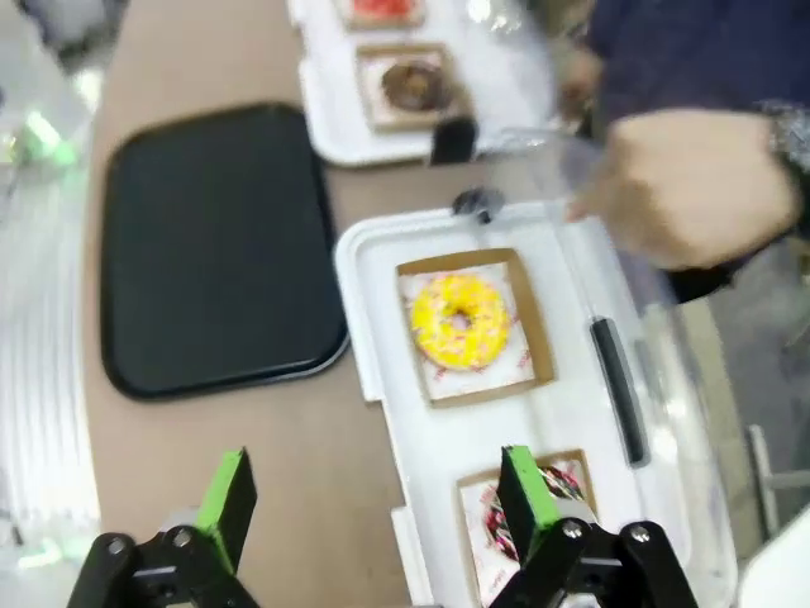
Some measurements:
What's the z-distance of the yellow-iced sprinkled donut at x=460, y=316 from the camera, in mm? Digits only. 434
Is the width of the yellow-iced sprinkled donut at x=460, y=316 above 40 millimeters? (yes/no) Yes
